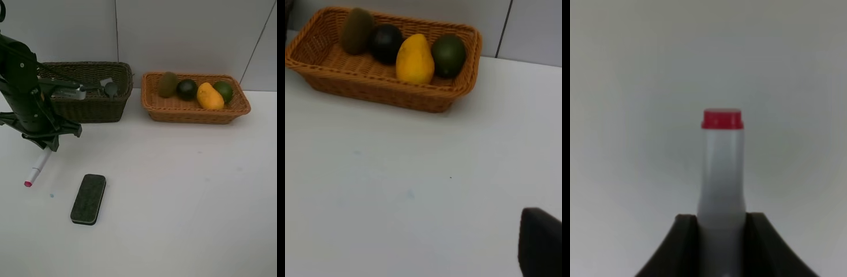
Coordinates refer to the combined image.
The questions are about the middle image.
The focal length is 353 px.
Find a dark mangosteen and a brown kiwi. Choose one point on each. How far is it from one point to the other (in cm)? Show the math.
Dark mangosteen: pixel (386, 42), depth ≈ 60.4 cm
Brown kiwi: pixel (355, 30), depth ≈ 62.2 cm
Offset across the image ≈ 6.0 cm
Depth offset = 62.2 - 60.4 = 1.8 cm
Distance = √(offset across the image² + depth offset²) = √(6.0² + 1.8²) = 6.3 cm
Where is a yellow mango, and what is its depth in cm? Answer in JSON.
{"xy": [415, 58], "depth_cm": 55.9}
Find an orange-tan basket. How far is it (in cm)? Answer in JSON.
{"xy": [375, 90], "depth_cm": 55.1}
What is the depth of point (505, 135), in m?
0.543
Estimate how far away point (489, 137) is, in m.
0.541
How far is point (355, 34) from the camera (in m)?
0.624
